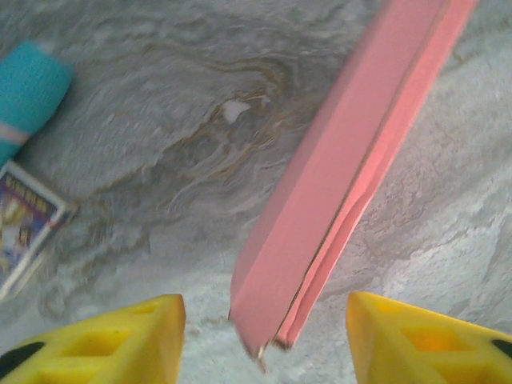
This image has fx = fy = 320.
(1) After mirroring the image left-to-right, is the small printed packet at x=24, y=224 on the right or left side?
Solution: Right.
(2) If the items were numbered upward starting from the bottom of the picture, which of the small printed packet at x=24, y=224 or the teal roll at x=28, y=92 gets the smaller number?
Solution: The small printed packet.
